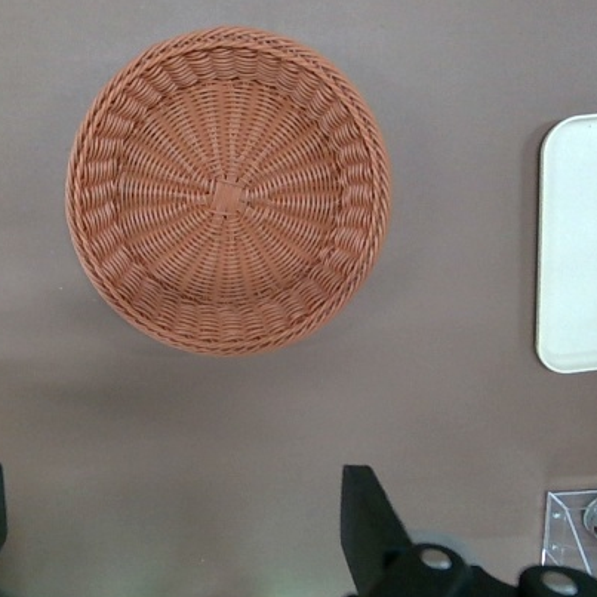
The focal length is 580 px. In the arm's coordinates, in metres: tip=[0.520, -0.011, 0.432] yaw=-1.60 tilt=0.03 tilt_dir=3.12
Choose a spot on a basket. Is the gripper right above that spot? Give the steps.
Basket: pixel (230, 191)
Spot straight below the gripper: (205, 259)
Gap right in the image ≈ 0.025 m
Gap up in the image ≈ 0.066 m
Image right, in the arm's axes = (cos(yaw), sin(yaw)) = (cos(-1.60), sin(-1.60)) = (-0.029, -1.000)
Image up, in the arm's axes = (-sin(yaw), cos(yaw)) = (1.000, -0.029)
Move = gap right × image right + gap up × image up = 0.025 × (-0.029, -1.000) + 0.066 × (1.000, -0.029) = (0.065, -0.027) m
New position = tip + move = (0.520, -0.011) + (0.065, -0.027) = (0.585, -0.038) m
Distance to move = √(0.065² + (-0.027)²) = 0.070 m
Lined up (within 0.02 m)? 0.070 ≥ 0.02, so no
